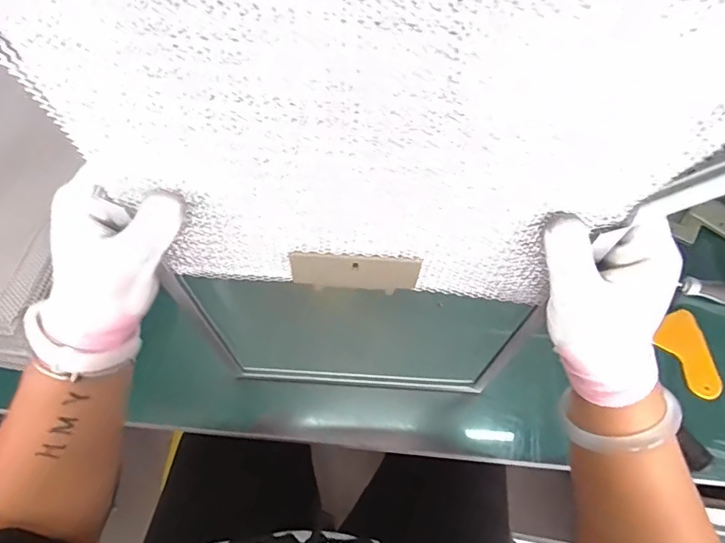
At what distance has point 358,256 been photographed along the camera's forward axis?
1.010ft

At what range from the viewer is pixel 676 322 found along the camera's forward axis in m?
0.597

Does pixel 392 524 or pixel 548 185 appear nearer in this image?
pixel 548 185

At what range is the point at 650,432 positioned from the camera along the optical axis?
0.307m

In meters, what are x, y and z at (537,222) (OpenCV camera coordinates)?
(0.097, -0.027, 0.268)

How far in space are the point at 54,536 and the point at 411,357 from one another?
1.617 feet

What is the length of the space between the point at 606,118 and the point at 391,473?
60.6 cm

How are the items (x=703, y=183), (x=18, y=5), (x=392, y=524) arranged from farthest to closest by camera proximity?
(x=392, y=524)
(x=703, y=183)
(x=18, y=5)

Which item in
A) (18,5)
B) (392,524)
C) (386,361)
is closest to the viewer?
(18,5)

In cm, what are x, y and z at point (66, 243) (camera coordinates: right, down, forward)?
(-17.0, -1.6, 27.5)

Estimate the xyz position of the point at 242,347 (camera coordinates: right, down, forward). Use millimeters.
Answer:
(-191, 121, 765)

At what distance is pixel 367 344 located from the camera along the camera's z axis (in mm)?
764

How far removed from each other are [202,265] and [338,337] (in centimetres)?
46.4

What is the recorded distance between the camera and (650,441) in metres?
0.305

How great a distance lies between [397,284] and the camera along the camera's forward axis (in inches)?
13.48

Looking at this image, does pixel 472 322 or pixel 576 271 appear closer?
pixel 576 271

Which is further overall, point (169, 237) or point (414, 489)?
point (414, 489)

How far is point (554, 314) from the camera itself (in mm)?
285

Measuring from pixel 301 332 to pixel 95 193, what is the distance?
0.541 meters

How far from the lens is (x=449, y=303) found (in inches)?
28.78

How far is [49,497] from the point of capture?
33.5 cm

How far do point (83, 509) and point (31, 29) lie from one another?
1.105 feet

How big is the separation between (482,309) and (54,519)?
552 millimetres
